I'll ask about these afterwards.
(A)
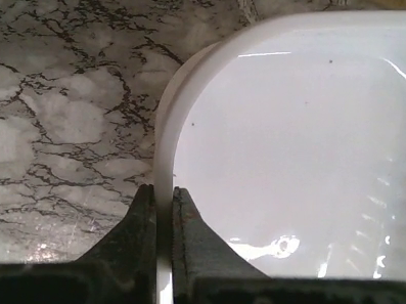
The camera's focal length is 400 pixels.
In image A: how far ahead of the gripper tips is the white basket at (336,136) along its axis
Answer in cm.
5 cm
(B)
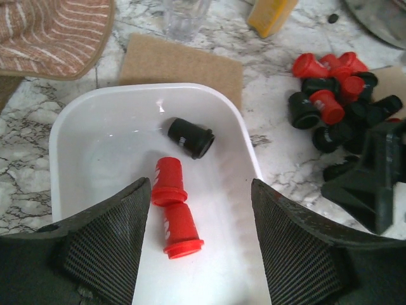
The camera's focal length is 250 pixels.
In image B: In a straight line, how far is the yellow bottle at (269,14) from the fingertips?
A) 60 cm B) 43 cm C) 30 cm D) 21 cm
C
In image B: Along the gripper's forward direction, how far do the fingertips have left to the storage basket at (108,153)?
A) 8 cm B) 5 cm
A
